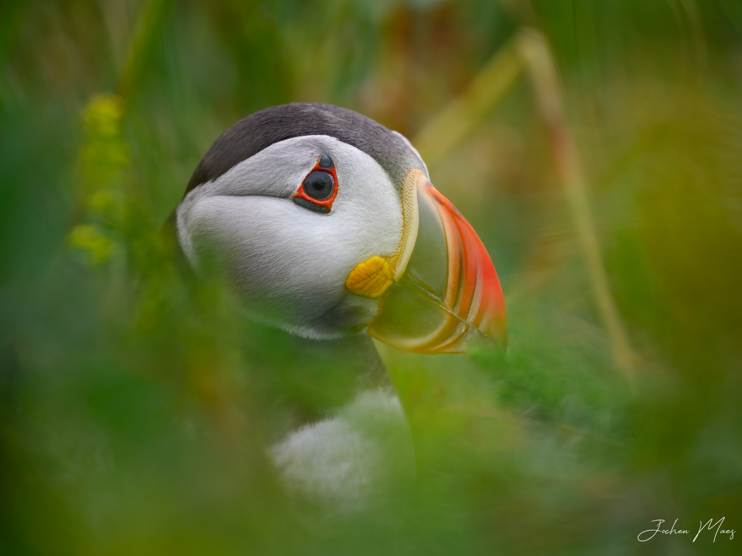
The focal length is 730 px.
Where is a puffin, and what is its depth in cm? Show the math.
Position in the image: (337, 284)
Endpoints: (293, 103), (388, 488)
Size in the image = √((388 − 293)² + (488 − 103)²) = 397 px
True size ≈ 9.0 cm
Distance = focal length × true size ÷ size in the image = 730 × 9.0 ÷ 397 = 16.5 cm
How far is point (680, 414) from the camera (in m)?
0.087
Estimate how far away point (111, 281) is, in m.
0.100
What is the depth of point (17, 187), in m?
0.106
